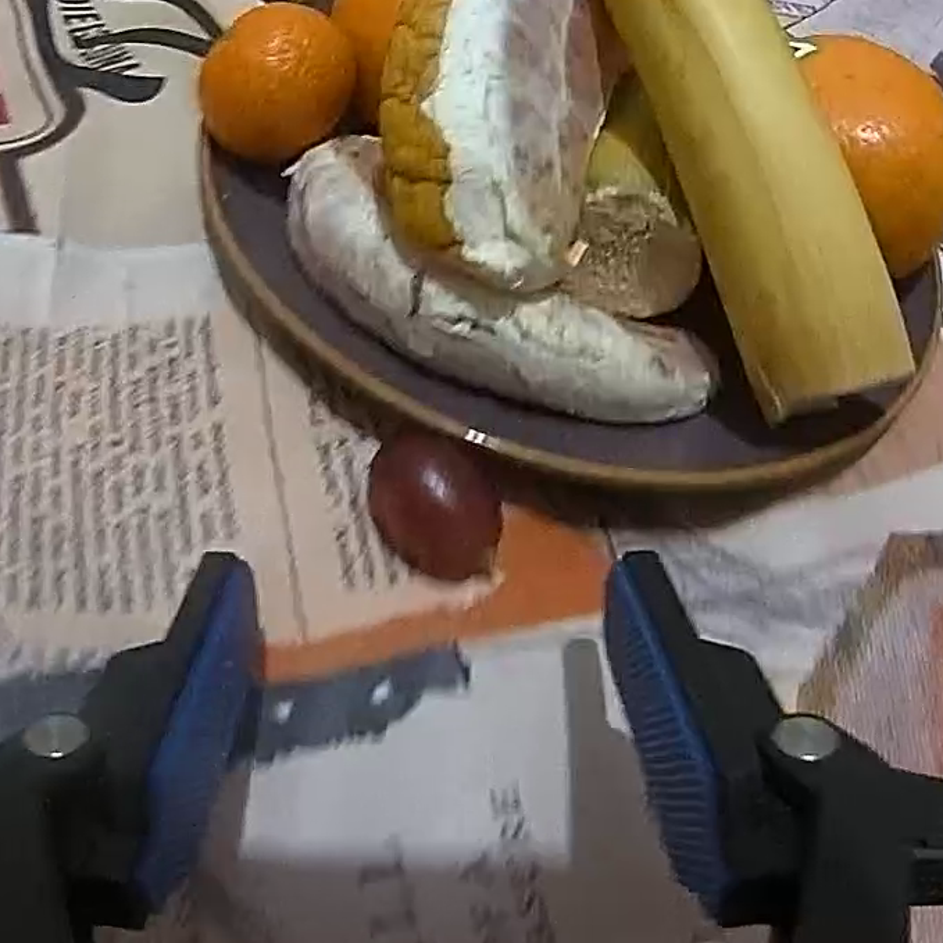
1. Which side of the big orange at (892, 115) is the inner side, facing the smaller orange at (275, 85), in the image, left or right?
left
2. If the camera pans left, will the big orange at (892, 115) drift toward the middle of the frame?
no
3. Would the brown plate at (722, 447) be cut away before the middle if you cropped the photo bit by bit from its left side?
no
